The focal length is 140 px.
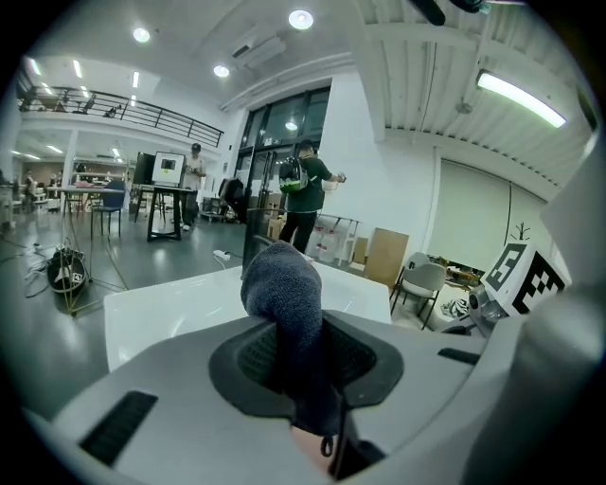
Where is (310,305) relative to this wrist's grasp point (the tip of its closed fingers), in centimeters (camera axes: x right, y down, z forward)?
(-0.2, -1.1, -2.1)

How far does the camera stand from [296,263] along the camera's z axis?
0.359 ft

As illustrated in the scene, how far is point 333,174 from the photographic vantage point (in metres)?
2.731

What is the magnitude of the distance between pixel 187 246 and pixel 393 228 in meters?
3.331

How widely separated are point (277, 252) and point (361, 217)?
2.758 m

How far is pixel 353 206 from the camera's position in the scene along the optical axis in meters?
2.621

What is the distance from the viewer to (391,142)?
216.0 centimetres

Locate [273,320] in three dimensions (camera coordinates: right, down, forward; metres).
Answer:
(-0.018, 0.054, 0.087)

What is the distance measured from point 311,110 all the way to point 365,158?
2156 millimetres

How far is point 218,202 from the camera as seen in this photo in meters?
3.958

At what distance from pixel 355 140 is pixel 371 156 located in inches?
19.29

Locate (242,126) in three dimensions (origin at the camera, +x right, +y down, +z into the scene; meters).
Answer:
(-1.958, -3.879, 3.950)

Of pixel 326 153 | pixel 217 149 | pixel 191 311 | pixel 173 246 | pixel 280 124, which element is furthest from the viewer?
pixel 217 149

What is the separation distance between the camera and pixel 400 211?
2258 mm

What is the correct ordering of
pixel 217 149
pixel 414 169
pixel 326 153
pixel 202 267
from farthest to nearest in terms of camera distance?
1. pixel 217 149
2. pixel 326 153
3. pixel 414 169
4. pixel 202 267

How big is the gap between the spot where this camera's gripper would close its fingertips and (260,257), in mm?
57

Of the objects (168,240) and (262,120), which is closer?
(168,240)

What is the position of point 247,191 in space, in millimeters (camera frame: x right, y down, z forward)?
(-1613, -1478, 4128)

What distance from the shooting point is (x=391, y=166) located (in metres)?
2.237

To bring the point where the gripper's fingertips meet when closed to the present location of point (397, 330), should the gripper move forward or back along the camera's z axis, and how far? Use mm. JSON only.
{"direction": "back", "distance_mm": 47}

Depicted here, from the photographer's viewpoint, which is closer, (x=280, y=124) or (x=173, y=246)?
(x=173, y=246)

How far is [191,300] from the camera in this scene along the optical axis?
0.714ft

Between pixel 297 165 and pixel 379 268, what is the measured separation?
7.198ft

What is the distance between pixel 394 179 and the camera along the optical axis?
7.364 feet

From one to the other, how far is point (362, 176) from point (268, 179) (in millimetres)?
2512

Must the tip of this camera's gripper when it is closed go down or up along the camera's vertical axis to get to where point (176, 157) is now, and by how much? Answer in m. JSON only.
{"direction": "up", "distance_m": 1.125}

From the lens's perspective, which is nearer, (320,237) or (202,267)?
(202,267)
